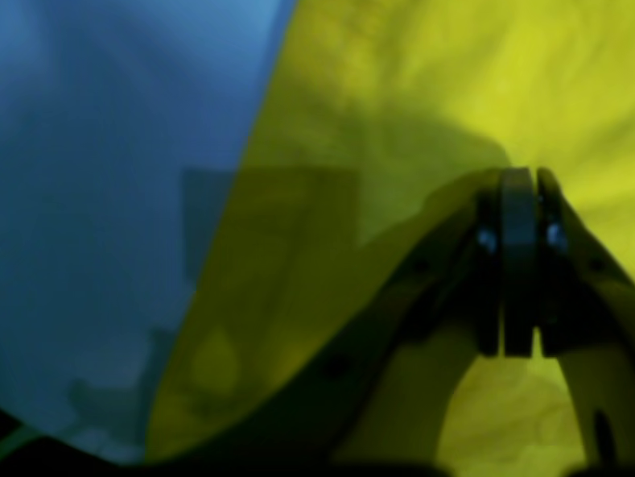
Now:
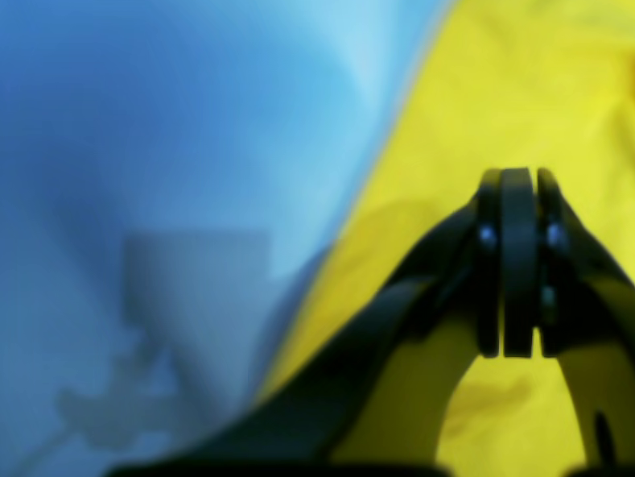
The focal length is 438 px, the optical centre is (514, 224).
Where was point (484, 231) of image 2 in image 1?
on the gripper
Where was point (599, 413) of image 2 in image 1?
on the gripper
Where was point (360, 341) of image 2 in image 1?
on the gripper
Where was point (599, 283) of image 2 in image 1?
on the gripper
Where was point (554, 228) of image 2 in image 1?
on the gripper
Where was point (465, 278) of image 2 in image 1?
on the gripper
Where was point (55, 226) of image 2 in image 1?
out of view
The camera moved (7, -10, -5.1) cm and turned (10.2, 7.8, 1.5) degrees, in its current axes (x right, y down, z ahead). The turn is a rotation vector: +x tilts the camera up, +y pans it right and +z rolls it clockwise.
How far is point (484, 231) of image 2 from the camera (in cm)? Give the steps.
Same point in image 1: it moves with the camera, so can't triangulate
Depth by eye ≈ 9.5 cm
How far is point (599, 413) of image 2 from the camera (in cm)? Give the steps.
Same point in image 1: it moves with the camera, so can't triangulate
Depth by eye ≈ 8.0 cm
